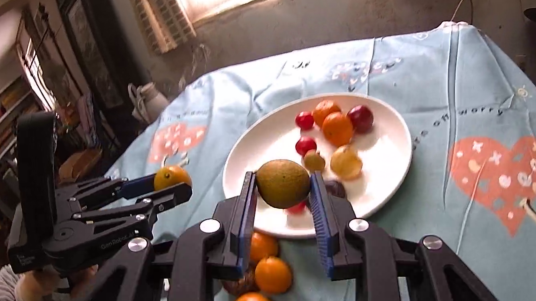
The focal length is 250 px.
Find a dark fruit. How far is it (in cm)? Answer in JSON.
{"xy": [360, 114], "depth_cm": 33.5}
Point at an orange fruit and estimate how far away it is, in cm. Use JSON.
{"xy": [273, 277], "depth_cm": 19.6}
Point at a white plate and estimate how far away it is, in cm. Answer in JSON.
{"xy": [385, 149], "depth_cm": 30.3}
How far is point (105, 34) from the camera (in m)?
1.25
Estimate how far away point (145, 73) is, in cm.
156.4
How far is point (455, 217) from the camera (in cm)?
18.8
